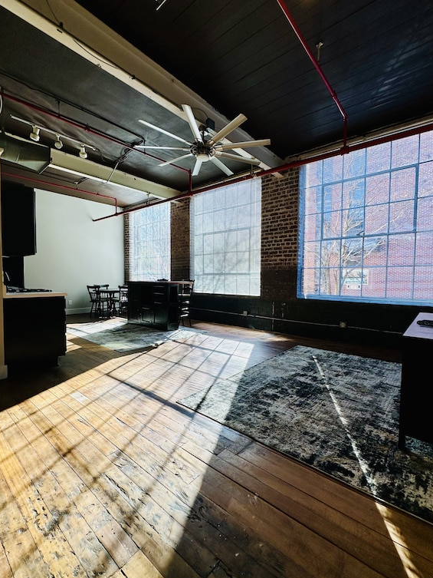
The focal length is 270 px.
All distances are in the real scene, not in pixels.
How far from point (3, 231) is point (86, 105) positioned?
7.05 feet

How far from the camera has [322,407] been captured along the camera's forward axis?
7.67ft

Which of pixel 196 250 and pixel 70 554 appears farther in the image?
pixel 196 250

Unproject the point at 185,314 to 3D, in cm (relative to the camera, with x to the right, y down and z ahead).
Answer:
(-69, 57, 606)

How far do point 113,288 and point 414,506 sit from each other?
8979 millimetres

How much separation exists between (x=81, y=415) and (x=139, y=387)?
0.64 metres

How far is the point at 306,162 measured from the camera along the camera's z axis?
4.19 m

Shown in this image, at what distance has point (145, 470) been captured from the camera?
1.63m

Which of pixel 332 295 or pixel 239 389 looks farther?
pixel 332 295

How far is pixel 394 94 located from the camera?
11.1ft

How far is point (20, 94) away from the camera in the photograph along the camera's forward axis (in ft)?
11.9

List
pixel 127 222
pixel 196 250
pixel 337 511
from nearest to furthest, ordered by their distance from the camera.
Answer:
pixel 337 511
pixel 196 250
pixel 127 222

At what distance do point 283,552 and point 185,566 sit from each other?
1.33 ft

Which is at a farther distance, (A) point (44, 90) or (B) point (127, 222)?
(B) point (127, 222)

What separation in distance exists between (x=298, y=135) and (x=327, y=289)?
2.70 m

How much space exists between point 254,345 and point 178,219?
455 centimetres

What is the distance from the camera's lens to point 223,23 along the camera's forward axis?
8.20 ft

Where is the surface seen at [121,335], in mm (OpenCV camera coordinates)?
(-1816, 906, 5246)

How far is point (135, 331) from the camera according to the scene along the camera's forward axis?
5702 mm

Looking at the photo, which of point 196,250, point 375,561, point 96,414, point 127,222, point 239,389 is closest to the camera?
point 375,561

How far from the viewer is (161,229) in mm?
8267

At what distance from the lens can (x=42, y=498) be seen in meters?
1.43

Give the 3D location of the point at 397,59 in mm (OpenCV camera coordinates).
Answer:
(1952, -2462, 2822)
